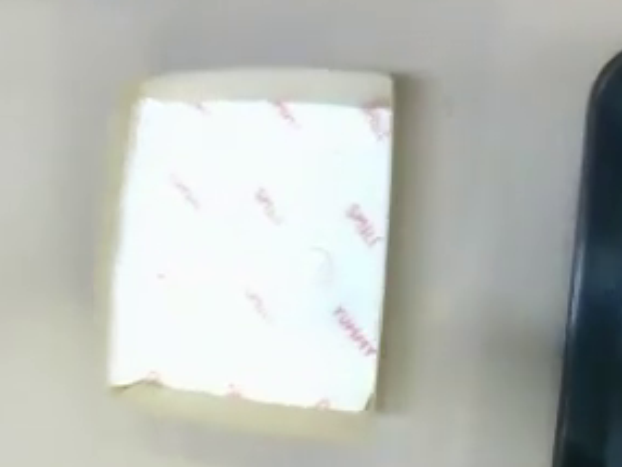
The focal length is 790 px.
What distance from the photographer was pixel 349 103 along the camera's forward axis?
332 mm

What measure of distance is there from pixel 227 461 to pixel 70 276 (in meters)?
0.125

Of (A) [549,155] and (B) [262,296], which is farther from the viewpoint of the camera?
(B) [262,296]

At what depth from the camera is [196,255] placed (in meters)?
0.361

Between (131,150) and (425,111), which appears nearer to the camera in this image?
(425,111)

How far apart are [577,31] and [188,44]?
178 mm

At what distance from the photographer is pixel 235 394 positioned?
358 mm

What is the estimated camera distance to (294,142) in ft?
1.119

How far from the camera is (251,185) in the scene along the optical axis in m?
0.349

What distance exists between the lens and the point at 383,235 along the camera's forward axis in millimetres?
326

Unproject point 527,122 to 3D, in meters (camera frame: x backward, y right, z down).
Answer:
(-0.303, 0.084, -0.045)

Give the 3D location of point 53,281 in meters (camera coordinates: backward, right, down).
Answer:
(-0.403, -0.137, 0.022)

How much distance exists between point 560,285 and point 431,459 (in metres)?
0.093

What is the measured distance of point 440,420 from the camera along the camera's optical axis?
1.051 ft

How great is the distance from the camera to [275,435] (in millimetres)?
353

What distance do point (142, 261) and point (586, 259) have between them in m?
0.201

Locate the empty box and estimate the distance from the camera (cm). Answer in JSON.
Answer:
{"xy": [253, 244], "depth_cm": 34.9}
